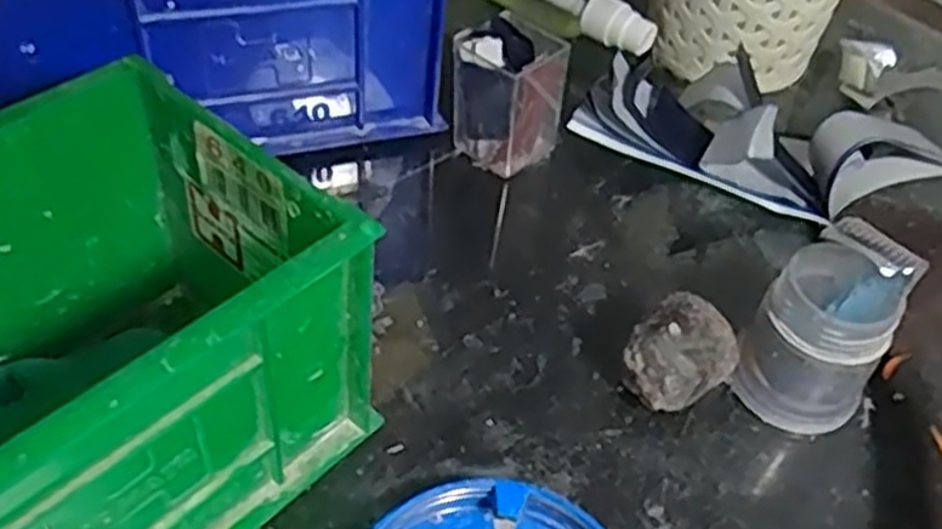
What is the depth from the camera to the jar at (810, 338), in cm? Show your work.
Edge pixels: (862, 251), (771, 426)
Actual size across the line of sight: about 6.5 cm
Size in the image = sqrt((862 - 771)^2 + (426 - 251)^2) = 197 px
Focal length: about 900 px
Distance from the camera = focal length * actual size / size in the image = 900 * 6.5 / 197 = 29.7 cm
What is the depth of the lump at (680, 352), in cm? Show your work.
Edge pixels: (634, 395), (722, 313)
Actual size across the line of sight: about 3.9 cm
Size in the image = sqrt((722 - 634)^2 + (395 - 313)^2) = 120 px
Distance from the camera = focal length * actual size / size in the image = 900 * 3.9 / 120 = 29.2 cm
